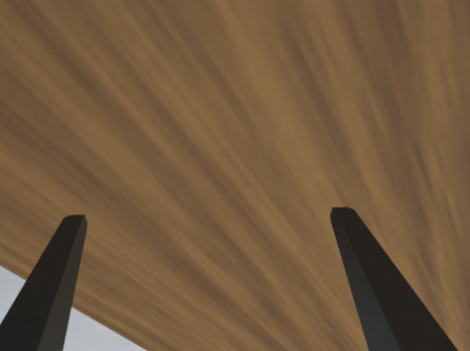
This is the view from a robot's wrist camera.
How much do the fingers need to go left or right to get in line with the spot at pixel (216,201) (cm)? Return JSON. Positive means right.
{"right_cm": 0.5}
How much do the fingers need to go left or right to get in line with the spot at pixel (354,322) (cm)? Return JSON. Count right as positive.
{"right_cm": 8.6}
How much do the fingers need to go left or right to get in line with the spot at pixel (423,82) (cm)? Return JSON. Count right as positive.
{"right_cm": 6.7}
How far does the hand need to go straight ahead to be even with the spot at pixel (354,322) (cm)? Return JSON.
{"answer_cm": 3.1}
